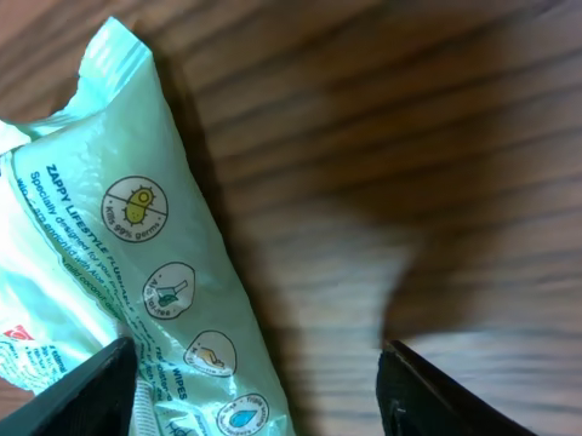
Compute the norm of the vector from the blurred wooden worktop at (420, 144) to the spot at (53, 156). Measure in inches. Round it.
3 in
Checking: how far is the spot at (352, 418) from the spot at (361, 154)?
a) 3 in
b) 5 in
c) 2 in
a
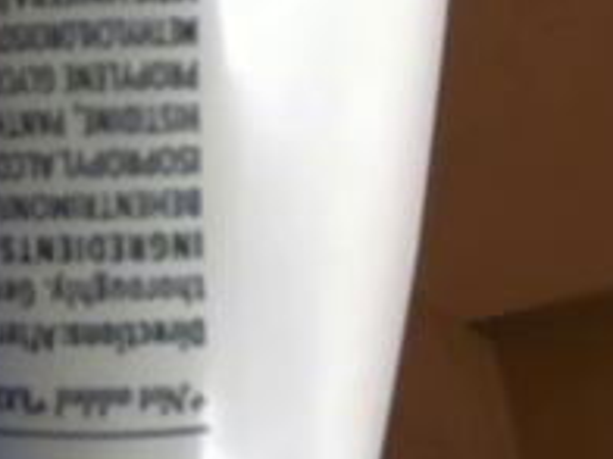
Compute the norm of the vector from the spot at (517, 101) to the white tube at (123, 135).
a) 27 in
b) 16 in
b
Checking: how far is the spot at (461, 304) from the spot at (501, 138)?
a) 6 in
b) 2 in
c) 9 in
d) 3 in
c
